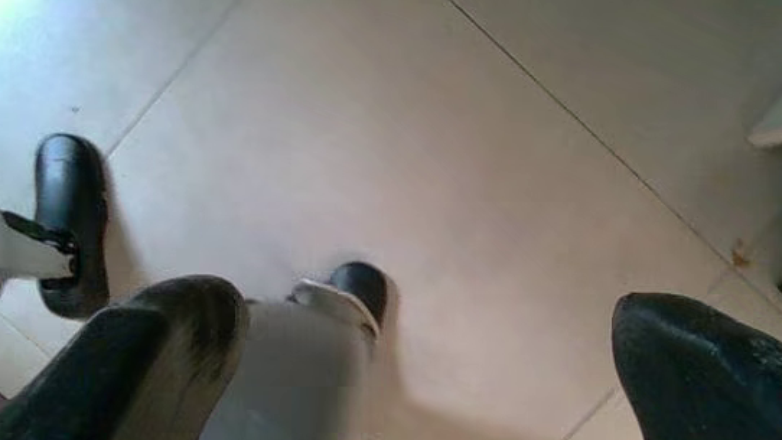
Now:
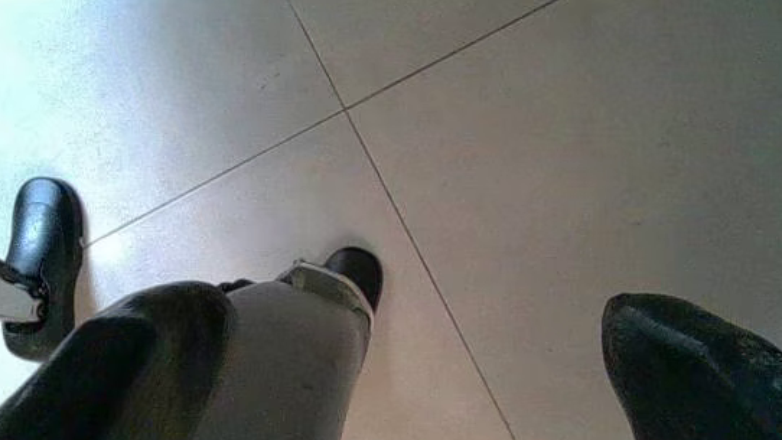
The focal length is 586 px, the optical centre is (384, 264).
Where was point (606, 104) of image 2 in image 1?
out of view
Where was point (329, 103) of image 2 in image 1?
out of view
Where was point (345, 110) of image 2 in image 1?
out of view
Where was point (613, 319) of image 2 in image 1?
on the gripper
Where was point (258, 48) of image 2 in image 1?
out of view
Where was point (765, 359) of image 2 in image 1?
on the gripper
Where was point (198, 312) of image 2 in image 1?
on the gripper
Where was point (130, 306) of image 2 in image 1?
on the gripper
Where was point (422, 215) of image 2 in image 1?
out of view
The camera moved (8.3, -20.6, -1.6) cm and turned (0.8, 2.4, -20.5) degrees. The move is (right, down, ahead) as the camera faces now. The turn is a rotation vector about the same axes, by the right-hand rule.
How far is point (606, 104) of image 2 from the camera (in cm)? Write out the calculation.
In image 1: out of view, so can't triangulate
Estimated depth ≈ 59.8 cm
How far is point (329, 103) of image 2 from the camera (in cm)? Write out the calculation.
In image 1: out of view, so can't triangulate
Estimated depth ≈ 60.4 cm
